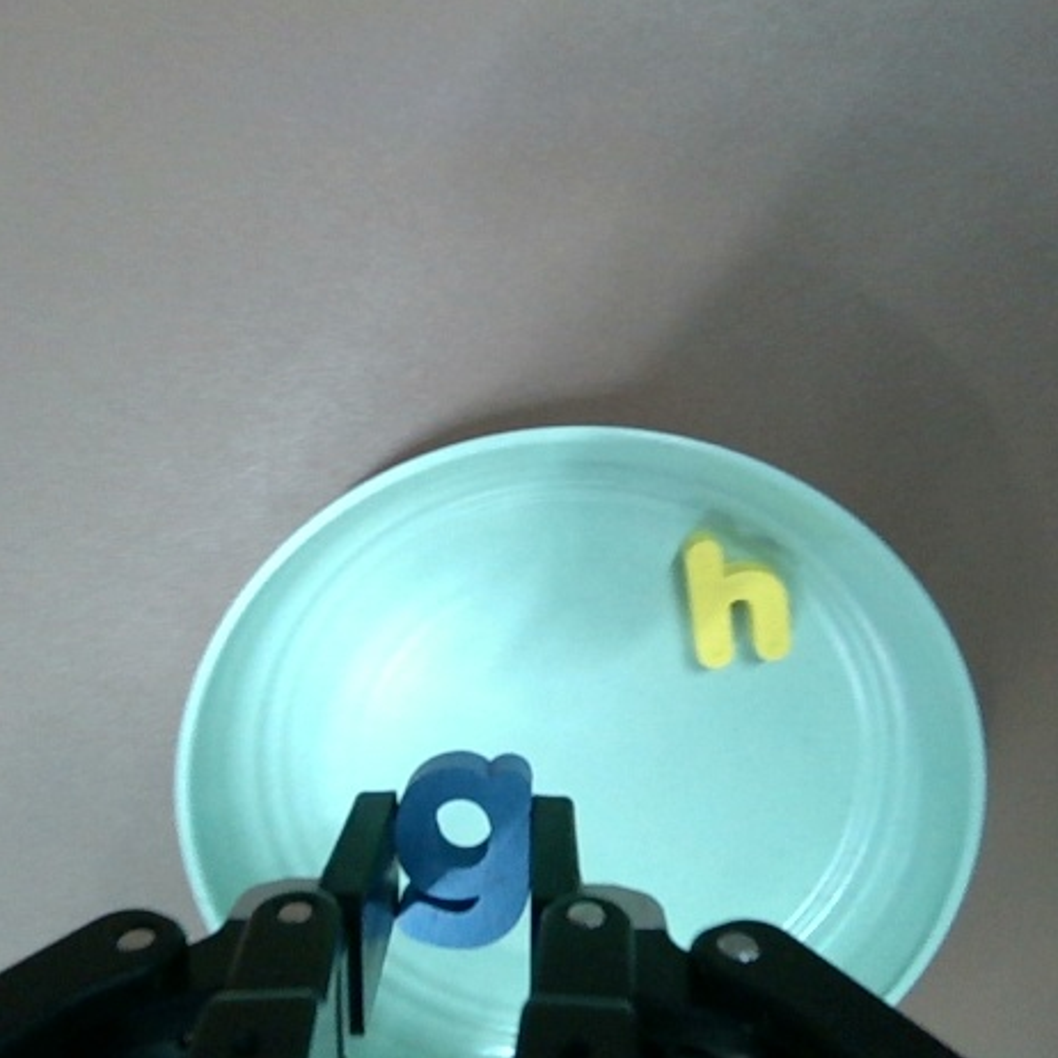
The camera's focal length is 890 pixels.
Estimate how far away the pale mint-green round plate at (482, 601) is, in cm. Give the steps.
Physical span ≈ 18.5 cm
Edge pixels: (206, 652), (982, 738)
Span in the image = sqrt((982 - 206)^2 + (738 - 652)^2) = 781 px
Depth = focal length * physical span / span in the image = 890 * 18.5 / 781 = 21.1 cm
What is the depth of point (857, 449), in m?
0.221
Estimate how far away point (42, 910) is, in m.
0.262
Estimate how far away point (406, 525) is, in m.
0.219
